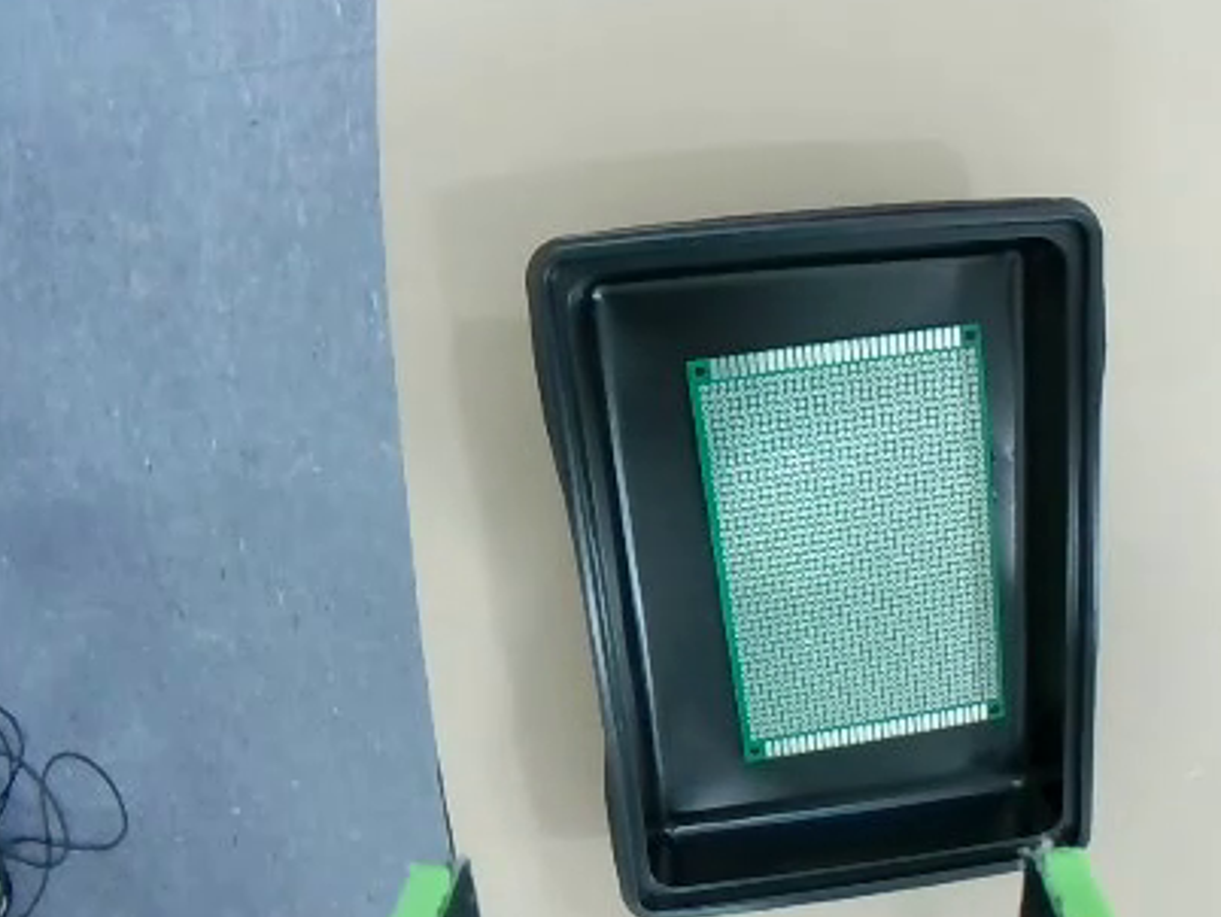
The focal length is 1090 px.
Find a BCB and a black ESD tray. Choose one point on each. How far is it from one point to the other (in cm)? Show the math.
BCB: at (848, 548), depth ≈ 30.1 cm
Black ESD tray: at (593, 599), depth ≈ 26.5 cm
Offset in the image plane ≈ 6.7 cm
Depth offset = 30.1 - 26.5 = 3.6 cm
Straight-line distance = √(offset in the image plane² + depth offset²) = √(6.7² + 3.6²) = 7.6 cm
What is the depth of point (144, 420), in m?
1.097
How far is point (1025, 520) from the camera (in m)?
0.298
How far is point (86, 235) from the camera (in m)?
1.024
